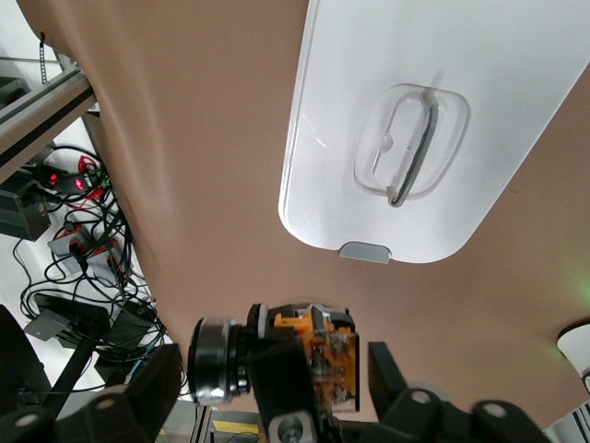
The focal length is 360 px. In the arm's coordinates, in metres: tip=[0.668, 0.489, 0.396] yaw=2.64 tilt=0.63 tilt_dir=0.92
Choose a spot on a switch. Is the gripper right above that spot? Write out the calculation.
Switch: at (331, 354)
Where the gripper would land: (310, 115)
Offset right in the picture ≈ 0.026 m
Offset up in the picture ≈ 0.009 m (measured in the arm's xy plane; from this camera angle, the point appears below the landing spot)
Picture right, in the arm's axes = (cos(yaw), sin(yaw)) = (cos(2.64), sin(2.64)) = (-0.877, 0.481)
Picture up, in the arm's axes = (-sin(yaw), cos(yaw)) = (-0.481, -0.877)
Move = offset right × picture right + offset up × picture up = 0.026 × (-0.877, 0.481) + 0.009 × (-0.481, -0.877) = (-0.027, 0.005) m
New position = tip + move = (0.668, 0.489) + (-0.027, 0.005) = (0.641, 0.494) m
Distance to move = √((-0.027)² + 0.005²) = 0.027 m
Lined up (within 0.02 m)? 0.027 ≥ 0.02, so no
